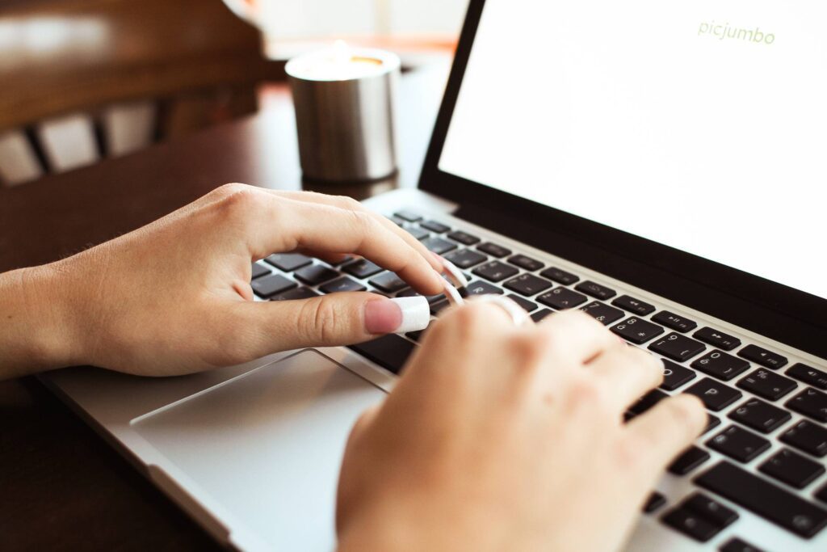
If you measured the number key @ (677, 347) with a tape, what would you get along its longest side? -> 1.9 centimeters
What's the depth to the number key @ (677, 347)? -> 39.3 centimeters
